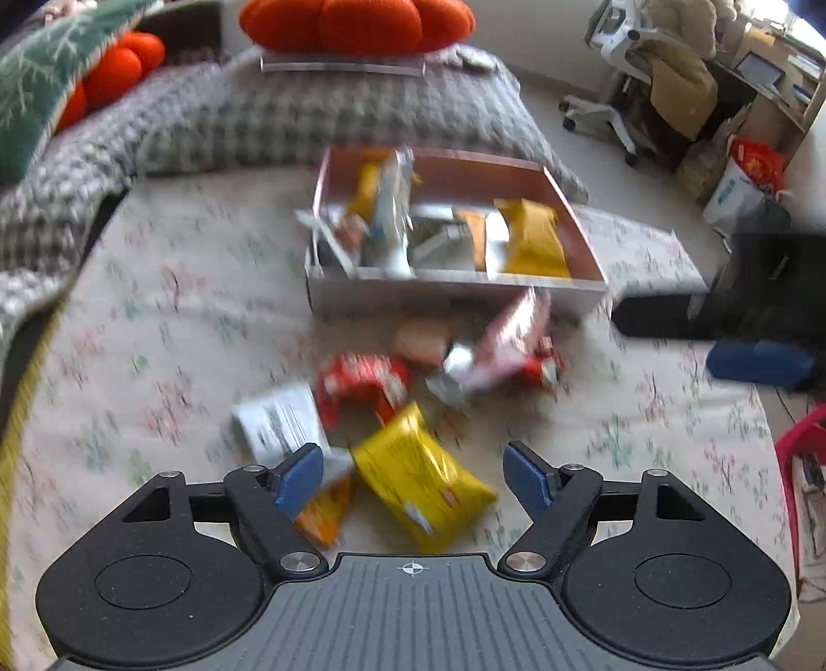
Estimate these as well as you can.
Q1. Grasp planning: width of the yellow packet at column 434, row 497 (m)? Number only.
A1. 0.046

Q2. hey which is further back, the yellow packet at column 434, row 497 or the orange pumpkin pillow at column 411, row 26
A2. orange pumpkin pillow

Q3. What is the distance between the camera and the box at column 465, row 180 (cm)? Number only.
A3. 39.5

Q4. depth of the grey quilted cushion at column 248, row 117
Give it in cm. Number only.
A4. 35.2

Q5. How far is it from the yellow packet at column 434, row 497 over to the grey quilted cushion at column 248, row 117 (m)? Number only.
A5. 0.433

